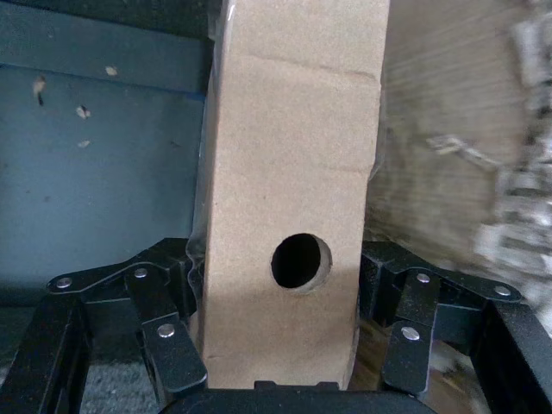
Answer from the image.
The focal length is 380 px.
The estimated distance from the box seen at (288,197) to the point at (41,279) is 266 millimetres.
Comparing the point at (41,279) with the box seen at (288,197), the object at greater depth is the point at (41,279).
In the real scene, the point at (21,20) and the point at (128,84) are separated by 81 millimetres, point to point.
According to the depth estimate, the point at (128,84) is 290 millimetres from the camera.
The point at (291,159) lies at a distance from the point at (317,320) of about 54 millimetres.
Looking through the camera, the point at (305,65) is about 116 millimetres away.
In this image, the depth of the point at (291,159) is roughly 118 millimetres.
